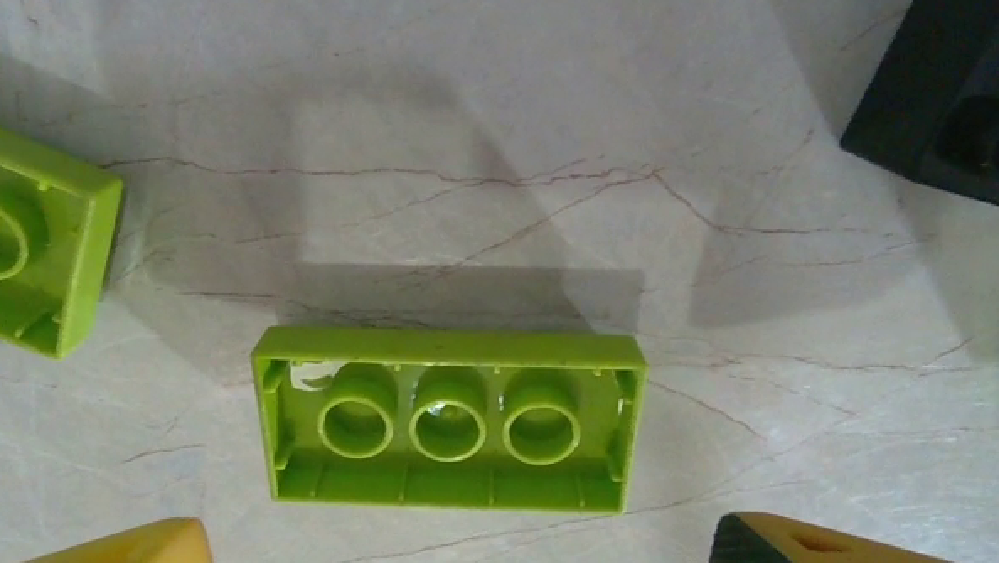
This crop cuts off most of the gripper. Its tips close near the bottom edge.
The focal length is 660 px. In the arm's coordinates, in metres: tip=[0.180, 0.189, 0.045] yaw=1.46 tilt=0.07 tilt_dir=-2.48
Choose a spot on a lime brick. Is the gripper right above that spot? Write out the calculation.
Lime brick: at (452, 420)
Going straight down, the gripper lands at: (467, 447)
Error right in the picture ≈ -0.002 m
Error up in the picture ≈ 0.003 m
Picture right, in the arm's axes = (cos(yaw), sin(yaw)) = (cos(1.46), sin(1.46)) = (0.111, 0.994)
Picture up, in the arm's axes = (-sin(yaw), cos(yaw)) = (-0.994, 0.111)
Move = error right · picture right + error up · picture up = -0.002 · (0.111, 0.994) + 0.003 · (-0.994, 0.111) = (-0.003, -0.002) m
Target = tip + move = (0.180, 0.189) + (-0.003, -0.002) = (0.177, 0.187) m
Distance to move = √((-0.003)² + (-0.002)²) = 0.004 m
Lined up (within 0.02 m)? 0.004 < 0.02, so yes
